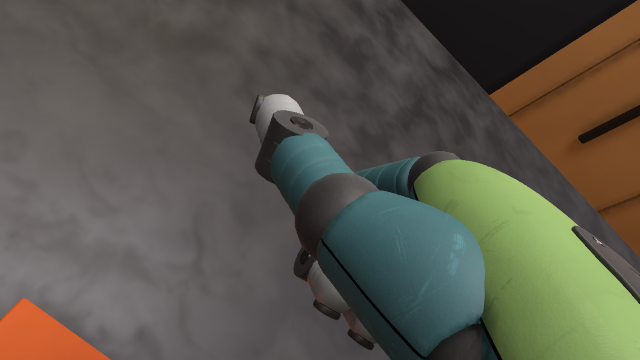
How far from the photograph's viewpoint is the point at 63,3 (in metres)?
0.359

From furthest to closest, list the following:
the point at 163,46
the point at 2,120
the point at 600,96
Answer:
the point at 600,96 > the point at 163,46 > the point at 2,120

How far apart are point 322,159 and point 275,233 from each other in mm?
257

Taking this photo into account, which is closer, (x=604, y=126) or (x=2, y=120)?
(x=2, y=120)

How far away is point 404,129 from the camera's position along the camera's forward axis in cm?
54.3

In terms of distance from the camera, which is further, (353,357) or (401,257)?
(353,357)

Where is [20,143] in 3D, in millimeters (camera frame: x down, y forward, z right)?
(-21, 303, -168)

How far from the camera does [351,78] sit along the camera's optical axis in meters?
0.524

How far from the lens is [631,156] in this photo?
1862mm

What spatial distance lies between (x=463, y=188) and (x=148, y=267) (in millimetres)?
244

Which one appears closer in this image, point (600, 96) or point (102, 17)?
point (102, 17)

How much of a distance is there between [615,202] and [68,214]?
2103mm

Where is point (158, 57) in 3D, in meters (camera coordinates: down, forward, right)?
(-0.088, 0.389, -0.117)

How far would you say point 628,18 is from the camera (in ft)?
5.211

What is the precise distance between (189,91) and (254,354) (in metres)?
0.190

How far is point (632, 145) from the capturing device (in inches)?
72.24

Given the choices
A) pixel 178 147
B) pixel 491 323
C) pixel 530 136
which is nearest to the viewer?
pixel 491 323

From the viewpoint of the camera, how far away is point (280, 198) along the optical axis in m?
0.403

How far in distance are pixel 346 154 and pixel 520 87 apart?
1556 millimetres

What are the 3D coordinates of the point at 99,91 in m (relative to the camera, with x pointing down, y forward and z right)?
(-0.057, 0.348, -0.142)

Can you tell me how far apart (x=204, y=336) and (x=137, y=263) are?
5.9cm

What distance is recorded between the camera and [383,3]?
62.6 centimetres

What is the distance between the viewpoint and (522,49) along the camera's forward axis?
81.9 centimetres
